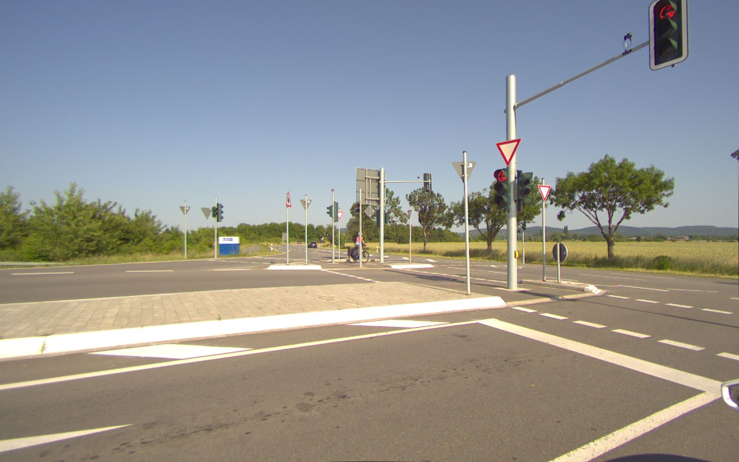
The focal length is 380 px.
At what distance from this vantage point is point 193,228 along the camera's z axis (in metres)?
52.0

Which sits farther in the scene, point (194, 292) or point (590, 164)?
point (590, 164)

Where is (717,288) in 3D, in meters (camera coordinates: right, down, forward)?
(11.16, 1.69, 12.26)

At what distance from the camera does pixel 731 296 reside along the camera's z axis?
1009 centimetres

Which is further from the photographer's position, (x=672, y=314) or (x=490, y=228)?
(x=490, y=228)

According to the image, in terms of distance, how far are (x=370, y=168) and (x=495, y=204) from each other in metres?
15.1

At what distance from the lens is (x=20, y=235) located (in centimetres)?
2750

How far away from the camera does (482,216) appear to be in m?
47.8

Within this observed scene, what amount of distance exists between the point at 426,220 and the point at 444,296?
5150 centimetres

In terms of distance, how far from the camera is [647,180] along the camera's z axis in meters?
31.6

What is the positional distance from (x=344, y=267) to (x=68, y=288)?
416 inches

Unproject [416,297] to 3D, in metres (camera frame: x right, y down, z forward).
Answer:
(0.92, 1.27, 7.89)

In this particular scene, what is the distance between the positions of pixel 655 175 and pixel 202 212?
36.1m

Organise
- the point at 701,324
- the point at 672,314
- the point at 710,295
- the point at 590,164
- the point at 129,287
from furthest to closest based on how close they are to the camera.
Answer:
1. the point at 590,164
2. the point at 710,295
3. the point at 129,287
4. the point at 672,314
5. the point at 701,324

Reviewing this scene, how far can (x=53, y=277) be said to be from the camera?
10596mm

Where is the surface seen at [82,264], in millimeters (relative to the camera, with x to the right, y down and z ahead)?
(-10954, 1118, 14316)

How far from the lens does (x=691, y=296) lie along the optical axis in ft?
33.1

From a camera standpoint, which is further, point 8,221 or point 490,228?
point 490,228

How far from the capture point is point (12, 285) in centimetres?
919

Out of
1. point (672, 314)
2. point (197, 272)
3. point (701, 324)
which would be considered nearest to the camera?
point (701, 324)

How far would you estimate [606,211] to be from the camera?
33.7 m

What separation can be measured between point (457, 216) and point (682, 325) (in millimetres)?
46086

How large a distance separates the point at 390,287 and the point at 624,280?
995cm
